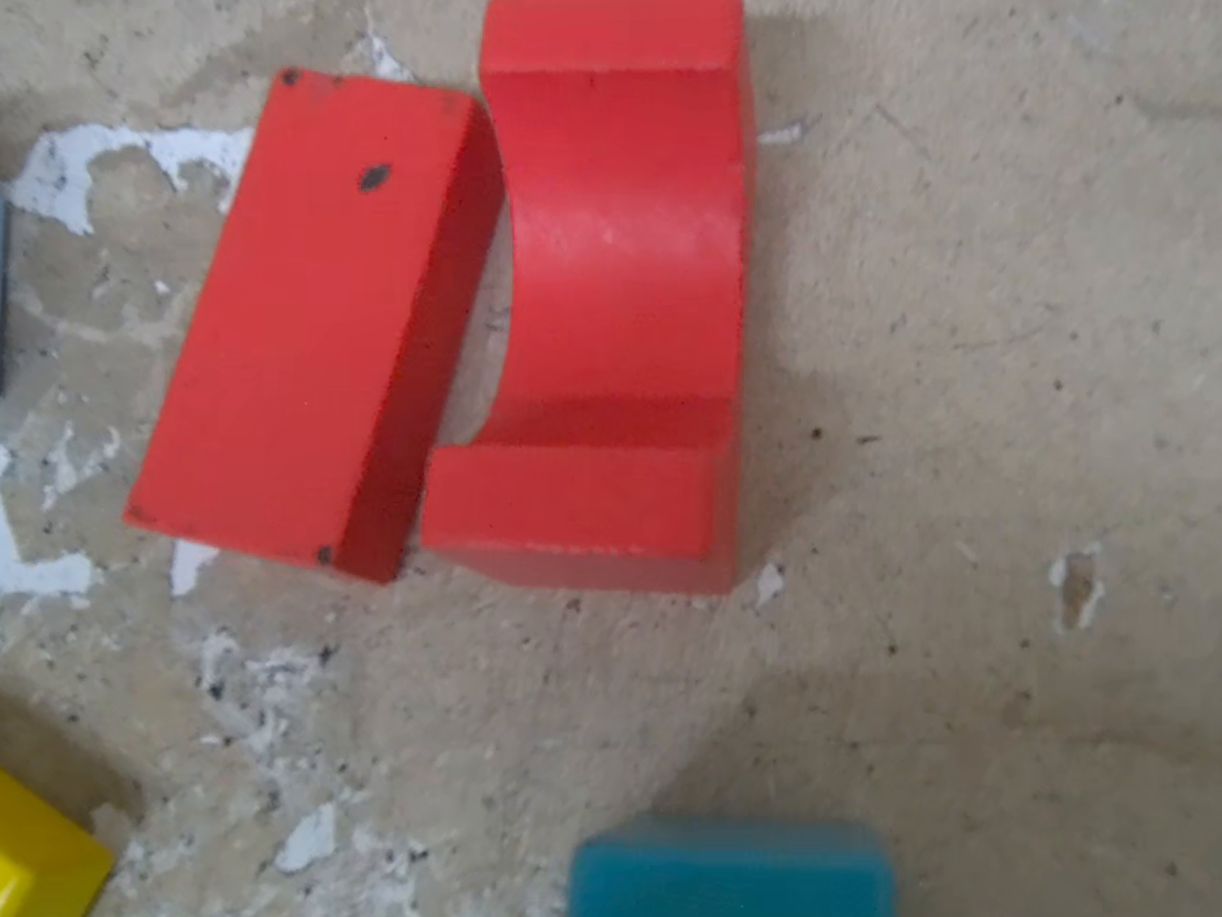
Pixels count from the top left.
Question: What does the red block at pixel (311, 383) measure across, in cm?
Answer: Around 3.2 centimetres across.

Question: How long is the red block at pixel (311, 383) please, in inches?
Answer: Roughly 2.3 inches.

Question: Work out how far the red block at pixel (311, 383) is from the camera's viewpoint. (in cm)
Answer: Somewhere near 11.3 centimetres.

